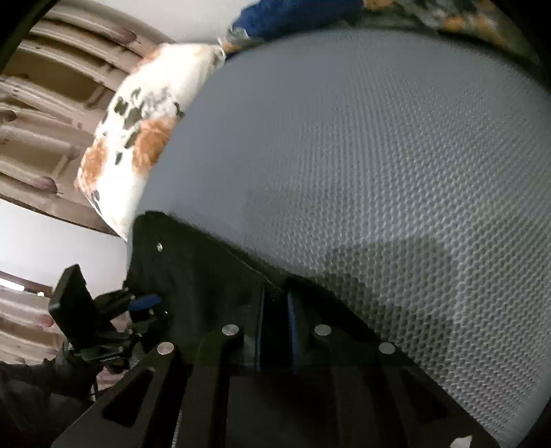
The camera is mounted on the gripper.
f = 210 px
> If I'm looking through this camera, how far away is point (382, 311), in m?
About 0.112 m.
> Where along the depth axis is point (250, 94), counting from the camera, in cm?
About 26.3 cm.
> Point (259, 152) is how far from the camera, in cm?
About 21.3 cm.
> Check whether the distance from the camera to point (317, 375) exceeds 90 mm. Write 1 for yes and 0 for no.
0
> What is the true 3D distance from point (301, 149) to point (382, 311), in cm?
About 14.6 cm.
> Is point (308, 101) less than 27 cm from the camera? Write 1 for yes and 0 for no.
1
